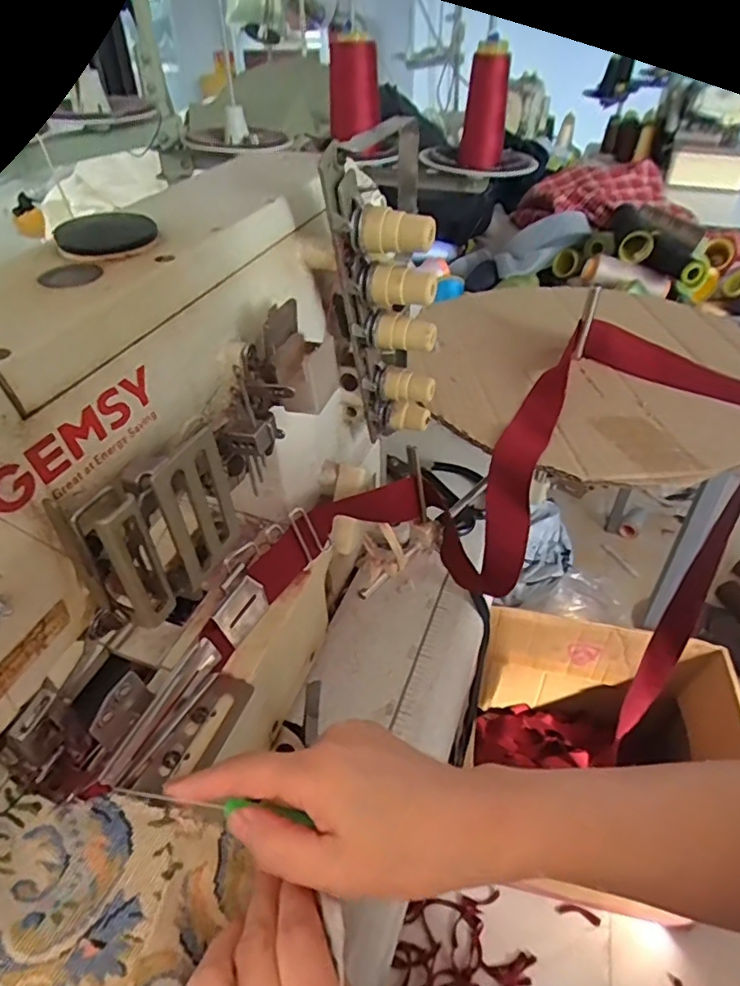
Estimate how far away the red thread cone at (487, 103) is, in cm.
59.7
